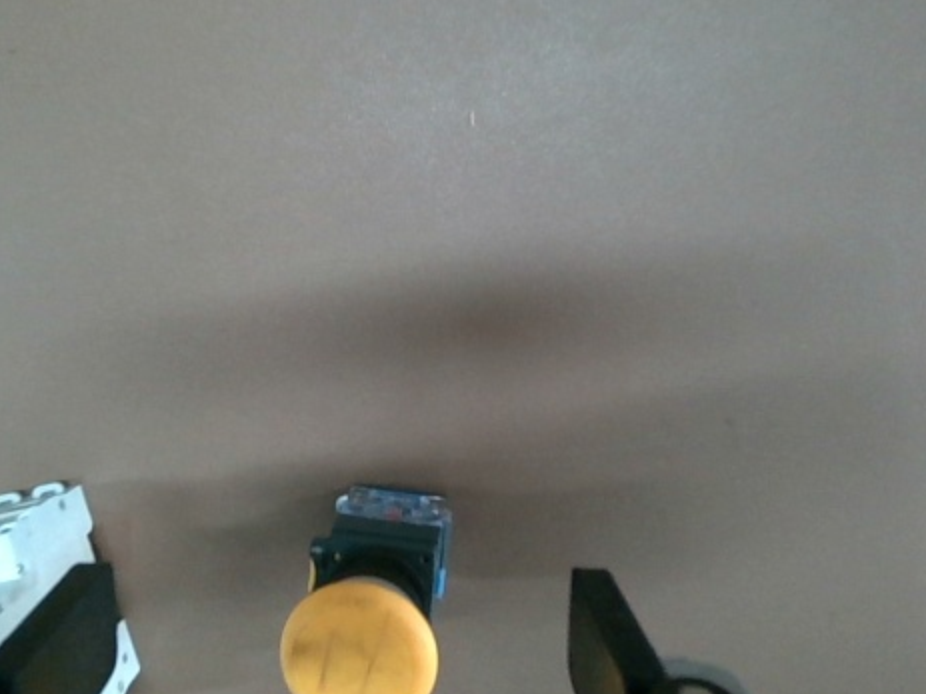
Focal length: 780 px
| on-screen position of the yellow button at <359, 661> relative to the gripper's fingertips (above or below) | below |
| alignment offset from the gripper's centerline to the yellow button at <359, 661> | right by 0.001 m, then down by 0.029 m |
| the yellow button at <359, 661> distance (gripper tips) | 0.035 m |
